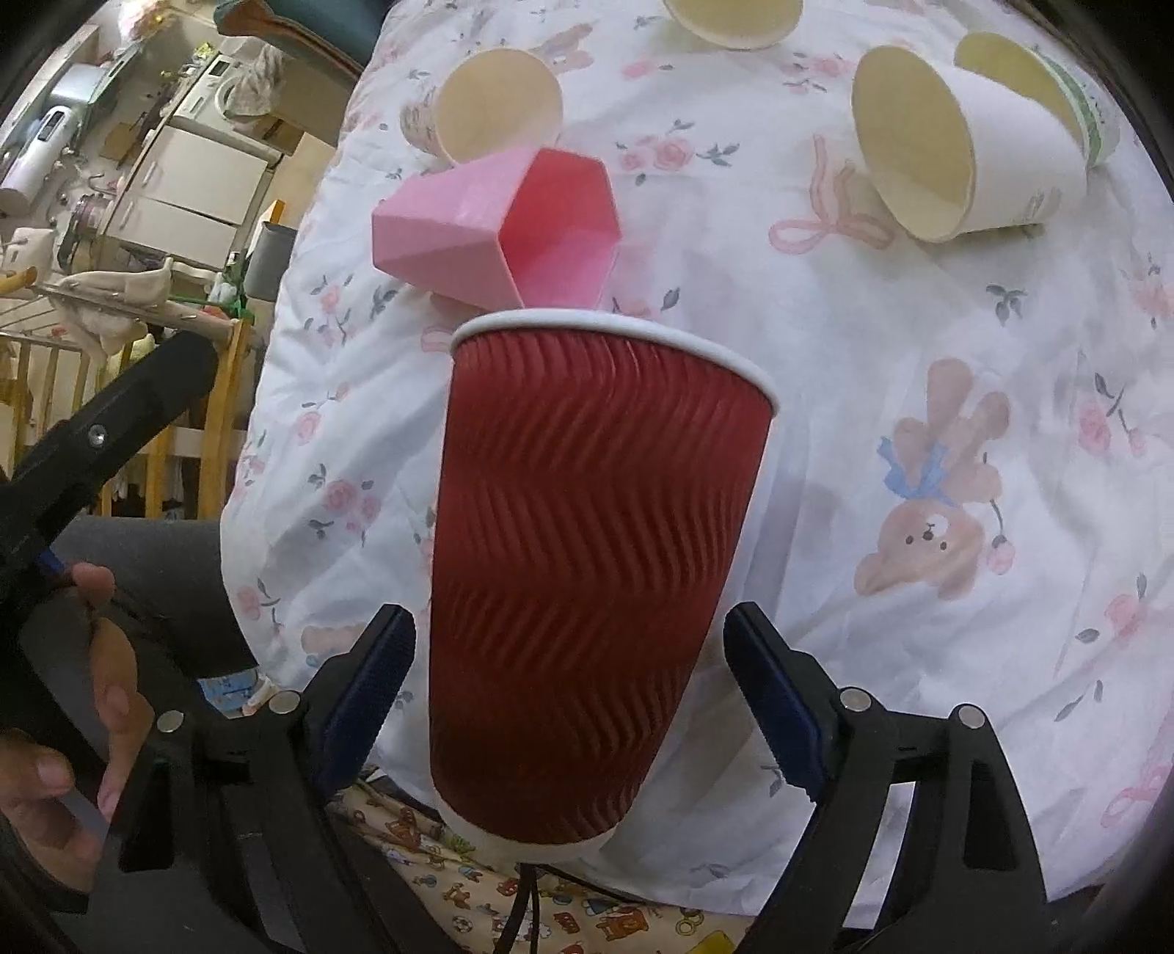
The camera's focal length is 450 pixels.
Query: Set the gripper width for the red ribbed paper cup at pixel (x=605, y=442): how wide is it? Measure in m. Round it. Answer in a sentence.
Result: The red ribbed paper cup at pixel (x=605, y=442) is roughly 0.06 m across.
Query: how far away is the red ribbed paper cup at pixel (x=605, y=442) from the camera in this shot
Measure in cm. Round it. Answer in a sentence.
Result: The estimated depth of the red ribbed paper cup at pixel (x=605, y=442) from the camera is 8 cm.
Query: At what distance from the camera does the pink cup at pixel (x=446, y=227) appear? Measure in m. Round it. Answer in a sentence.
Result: Along the camera's viewing axis, the pink cup at pixel (x=446, y=227) is 0.13 m out.
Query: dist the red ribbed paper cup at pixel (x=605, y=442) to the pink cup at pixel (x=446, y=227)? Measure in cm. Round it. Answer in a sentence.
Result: From the red ribbed paper cup at pixel (x=605, y=442) to the pink cup at pixel (x=446, y=227) it is 10 cm.
